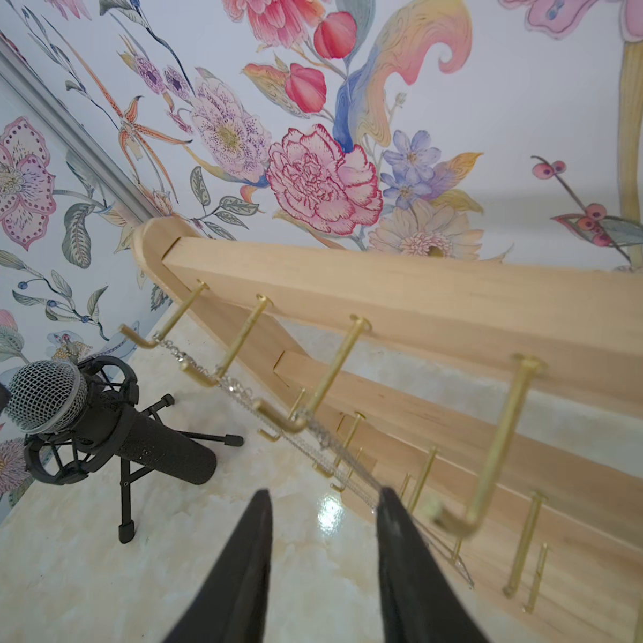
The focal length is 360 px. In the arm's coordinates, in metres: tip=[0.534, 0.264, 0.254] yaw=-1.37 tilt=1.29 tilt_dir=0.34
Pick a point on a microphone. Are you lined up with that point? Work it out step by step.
Microphone: pixel (72, 409)
Where the gripper would land if lowered vertically: (477, 627)
Offset right in the picture ≈ -0.226 m
Offset up in the picture ≈ 0.107 m
Picture right, in the arm's axes = (cos(yaw), sin(yaw)) = (cos(-1.37), sin(-1.37)) = (0.199, -0.980)
Picture up, in the arm's axes = (-sin(yaw), cos(yaw)) = (0.980, 0.199)
Move = offset right × picture right + offset up × picture up = -0.226 × (0.199, -0.980) + 0.107 × (0.980, 0.199) = (0.060, 0.243) m
Target = tip + move = (0.534, 0.264) + (0.060, 0.243) = (0.594, 0.507) m
Length of the move = √(0.060² + 0.243²) = 0.250 m
Lined up (within 0.02 m)? 0.250 ≥ 0.02, so no
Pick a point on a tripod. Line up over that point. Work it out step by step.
Tripod: pixel (232, 440)
Where the gripper would land if lowered vertically: (477, 627)
Offset right in the picture ≈ -0.226 m
Offset up in the picture ≈ 0.165 m
Picture right, in the arm's axes = (cos(yaw), sin(yaw)) = (cos(-1.37), sin(-1.37)) = (0.199, -0.980)
Picture up, in the arm's axes = (-sin(yaw), cos(yaw)) = (0.980, 0.199)
Move = offset right × picture right + offset up × picture up = -0.226 × (0.199, -0.980) + 0.165 × (0.980, 0.199) = (0.117, 0.254) m
Target = tip + move = (0.534, 0.264) + (0.117, 0.254) = (0.651, 0.518) m
Length of the move = √(0.117² + 0.254²) = 0.280 m
Lined up to begin with (within 0.02 m)? 0.280 ≥ 0.02, so no
